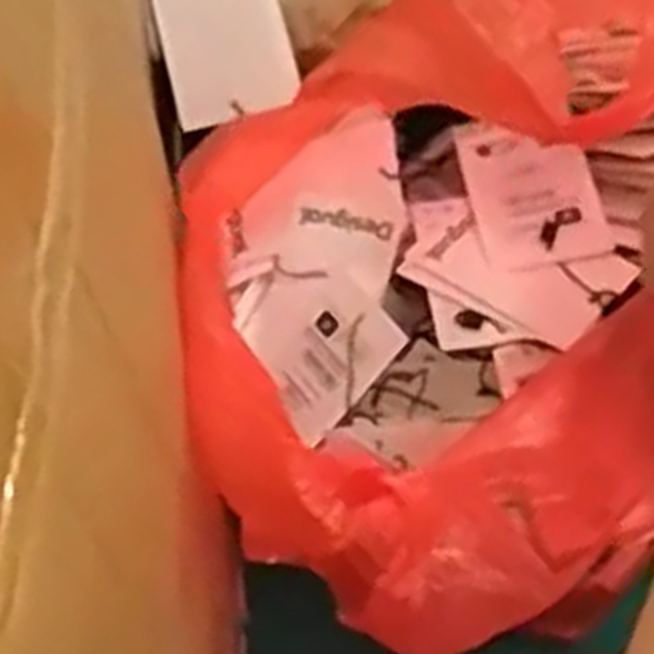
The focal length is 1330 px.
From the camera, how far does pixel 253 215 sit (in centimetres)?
61.7

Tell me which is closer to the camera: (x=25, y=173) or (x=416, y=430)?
(x=25, y=173)

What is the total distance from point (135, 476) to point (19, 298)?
10.3cm

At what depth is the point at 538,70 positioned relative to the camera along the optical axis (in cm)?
48.8

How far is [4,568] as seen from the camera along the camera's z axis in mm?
311

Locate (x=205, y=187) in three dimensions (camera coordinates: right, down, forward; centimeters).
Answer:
(-5.4, -6.2, 61.1)

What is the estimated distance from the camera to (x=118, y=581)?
0.395m

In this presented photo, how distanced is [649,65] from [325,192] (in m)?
0.200

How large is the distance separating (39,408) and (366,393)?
0.246m

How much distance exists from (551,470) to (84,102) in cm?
22.1

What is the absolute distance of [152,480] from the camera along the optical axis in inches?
17.39

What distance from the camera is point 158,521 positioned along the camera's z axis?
17.55 inches

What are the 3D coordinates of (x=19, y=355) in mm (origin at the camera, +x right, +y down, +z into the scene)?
(-75, 7, 331)

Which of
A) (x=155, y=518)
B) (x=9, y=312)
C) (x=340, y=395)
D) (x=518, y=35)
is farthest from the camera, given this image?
(x=340, y=395)

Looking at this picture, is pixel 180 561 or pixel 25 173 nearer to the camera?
pixel 25 173

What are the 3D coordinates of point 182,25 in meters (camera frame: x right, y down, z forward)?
(-0.070, -0.146, 0.672)

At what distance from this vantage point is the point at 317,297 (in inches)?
23.34

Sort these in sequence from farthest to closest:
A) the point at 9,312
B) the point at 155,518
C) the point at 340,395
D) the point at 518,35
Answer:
the point at 340,395
the point at 518,35
the point at 155,518
the point at 9,312

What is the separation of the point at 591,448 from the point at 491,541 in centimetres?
8.9

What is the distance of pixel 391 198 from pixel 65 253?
0.248m

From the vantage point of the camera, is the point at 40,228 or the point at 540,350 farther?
the point at 540,350

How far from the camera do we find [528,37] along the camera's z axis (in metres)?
0.505

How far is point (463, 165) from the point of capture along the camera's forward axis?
2.033 feet
